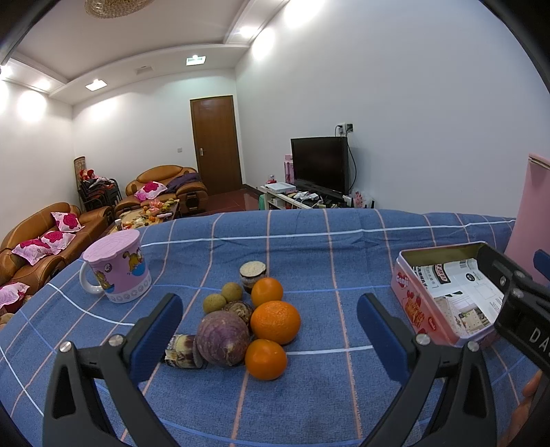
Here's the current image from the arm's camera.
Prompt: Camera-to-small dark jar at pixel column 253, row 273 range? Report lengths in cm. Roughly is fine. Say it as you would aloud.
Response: twenty-five centimetres

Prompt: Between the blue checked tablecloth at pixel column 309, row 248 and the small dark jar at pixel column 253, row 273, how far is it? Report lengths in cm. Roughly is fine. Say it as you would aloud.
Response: nine centimetres

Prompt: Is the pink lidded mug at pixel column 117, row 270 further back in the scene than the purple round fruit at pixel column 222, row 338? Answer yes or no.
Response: yes

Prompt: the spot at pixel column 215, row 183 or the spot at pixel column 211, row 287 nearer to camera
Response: the spot at pixel column 211, row 287

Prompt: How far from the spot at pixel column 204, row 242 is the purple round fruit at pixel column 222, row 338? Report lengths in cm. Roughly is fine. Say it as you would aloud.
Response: twenty-one centimetres

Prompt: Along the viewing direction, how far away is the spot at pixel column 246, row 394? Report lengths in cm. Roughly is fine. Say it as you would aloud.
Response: fourteen centimetres

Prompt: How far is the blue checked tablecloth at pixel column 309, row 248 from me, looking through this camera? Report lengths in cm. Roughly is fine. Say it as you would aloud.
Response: thirty centimetres

